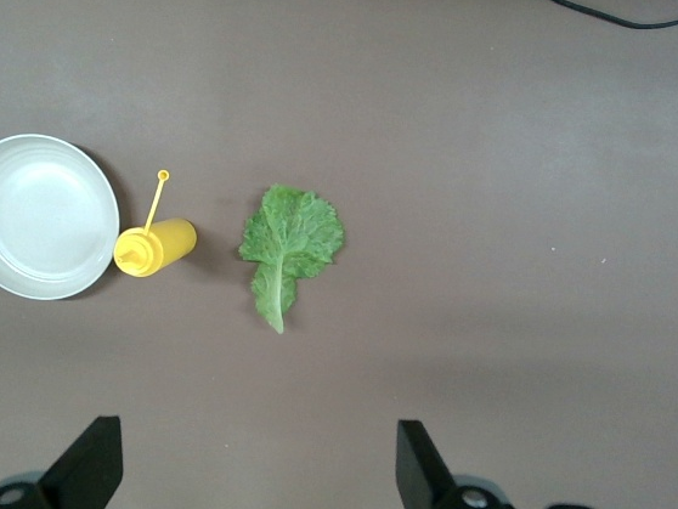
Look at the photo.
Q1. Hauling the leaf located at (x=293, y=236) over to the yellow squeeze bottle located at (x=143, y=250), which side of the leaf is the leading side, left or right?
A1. left

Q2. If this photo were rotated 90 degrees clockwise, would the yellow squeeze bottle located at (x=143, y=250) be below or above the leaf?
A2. above

